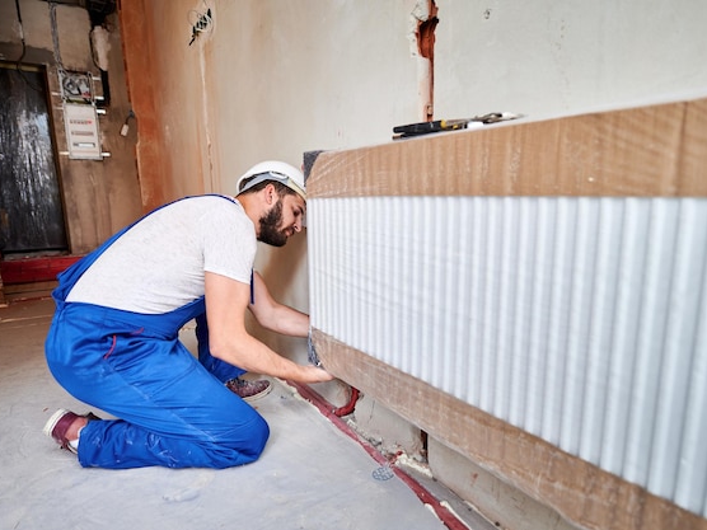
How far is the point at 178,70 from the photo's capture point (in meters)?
2.51

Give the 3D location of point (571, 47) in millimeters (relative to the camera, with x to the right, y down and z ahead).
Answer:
(339, -338, 666)

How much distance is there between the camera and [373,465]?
1157 millimetres

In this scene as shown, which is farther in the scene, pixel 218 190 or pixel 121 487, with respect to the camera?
pixel 218 190

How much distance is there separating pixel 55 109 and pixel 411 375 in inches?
168

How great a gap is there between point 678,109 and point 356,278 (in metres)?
0.57

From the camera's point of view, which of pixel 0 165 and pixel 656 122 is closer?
pixel 656 122

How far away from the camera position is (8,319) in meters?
2.80

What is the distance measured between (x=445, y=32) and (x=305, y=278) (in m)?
0.87

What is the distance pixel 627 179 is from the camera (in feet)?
1.40

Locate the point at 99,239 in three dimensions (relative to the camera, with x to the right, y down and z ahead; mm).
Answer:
(-2375, -238, 4069)

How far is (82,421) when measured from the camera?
125 centimetres

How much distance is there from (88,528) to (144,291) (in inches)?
22.3

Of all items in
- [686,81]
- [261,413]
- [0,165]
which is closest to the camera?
[686,81]

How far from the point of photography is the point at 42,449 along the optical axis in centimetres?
129

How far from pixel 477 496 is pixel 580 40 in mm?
950

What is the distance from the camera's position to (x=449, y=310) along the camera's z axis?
2.14 feet

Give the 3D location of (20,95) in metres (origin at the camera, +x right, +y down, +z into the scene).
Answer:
(-2.84, -1.44, 3.72)

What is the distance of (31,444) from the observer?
4.33 ft

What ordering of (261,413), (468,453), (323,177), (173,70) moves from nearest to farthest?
(468,453)
(323,177)
(261,413)
(173,70)

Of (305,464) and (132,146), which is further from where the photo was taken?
(132,146)

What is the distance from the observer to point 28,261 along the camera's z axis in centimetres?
367

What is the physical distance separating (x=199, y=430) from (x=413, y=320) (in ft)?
2.50
